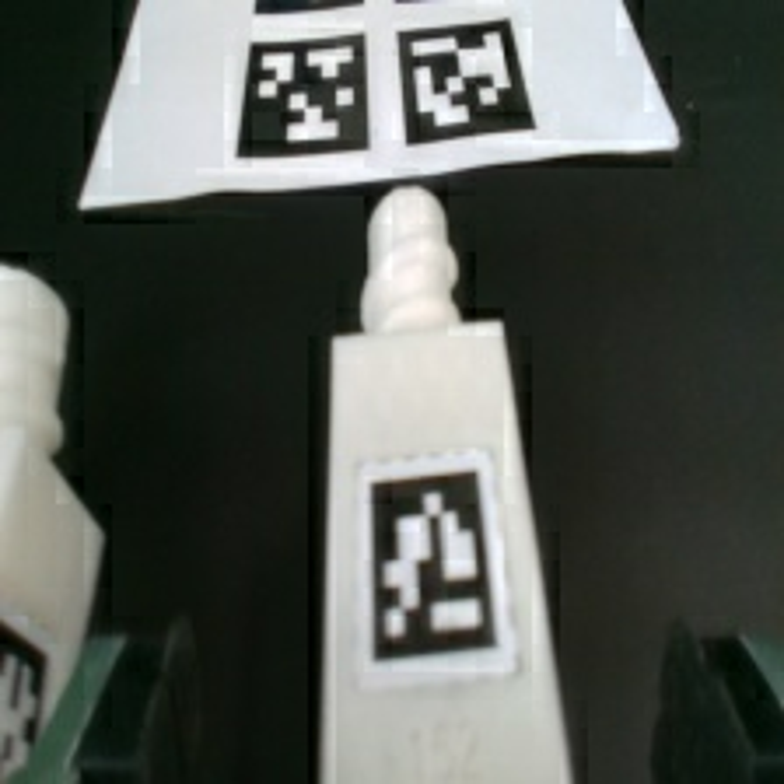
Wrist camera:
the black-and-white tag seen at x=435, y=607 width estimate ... 0.9 inches
